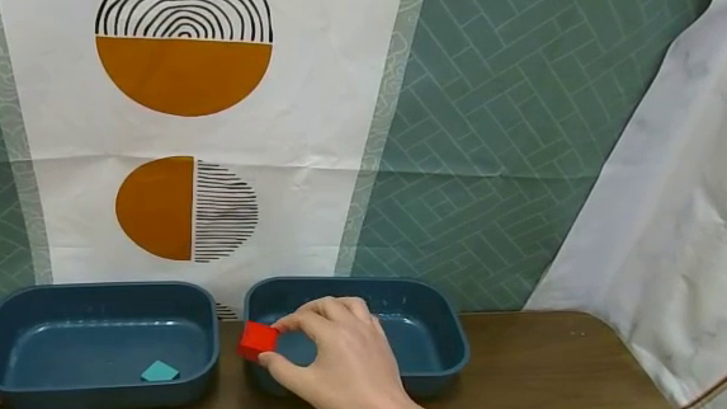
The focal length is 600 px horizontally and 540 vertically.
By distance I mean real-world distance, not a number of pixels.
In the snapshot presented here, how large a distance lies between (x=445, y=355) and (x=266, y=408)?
22.6cm

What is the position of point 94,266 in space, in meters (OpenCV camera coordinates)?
(-0.304, 0.075, 0.640)

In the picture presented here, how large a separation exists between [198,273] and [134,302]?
0.099 m

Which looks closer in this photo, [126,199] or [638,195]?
[126,199]

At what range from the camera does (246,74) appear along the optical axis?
56.1 cm

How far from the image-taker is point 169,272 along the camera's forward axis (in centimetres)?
67.1

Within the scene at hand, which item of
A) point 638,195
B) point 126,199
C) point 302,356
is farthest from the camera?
point 638,195

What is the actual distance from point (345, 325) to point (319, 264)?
0.213 meters

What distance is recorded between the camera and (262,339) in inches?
20.69

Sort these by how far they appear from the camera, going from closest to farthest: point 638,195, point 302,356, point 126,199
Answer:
point 302,356 → point 126,199 → point 638,195

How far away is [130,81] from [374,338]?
33.4 centimetres

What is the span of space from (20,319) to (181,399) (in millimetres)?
228

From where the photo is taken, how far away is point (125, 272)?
659 mm

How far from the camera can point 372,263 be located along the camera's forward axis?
0.726 m

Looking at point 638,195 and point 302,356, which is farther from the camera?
point 638,195

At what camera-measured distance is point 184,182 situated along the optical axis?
1.986ft

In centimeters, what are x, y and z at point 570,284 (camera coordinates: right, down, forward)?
(26.1, 11.5, 80.9)

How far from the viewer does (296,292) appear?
706mm

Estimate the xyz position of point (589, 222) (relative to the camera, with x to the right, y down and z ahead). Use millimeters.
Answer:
(259, 26, 753)

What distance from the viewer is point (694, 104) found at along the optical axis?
0.709 metres

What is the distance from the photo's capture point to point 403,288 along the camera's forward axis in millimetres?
739

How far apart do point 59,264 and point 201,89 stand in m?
0.277
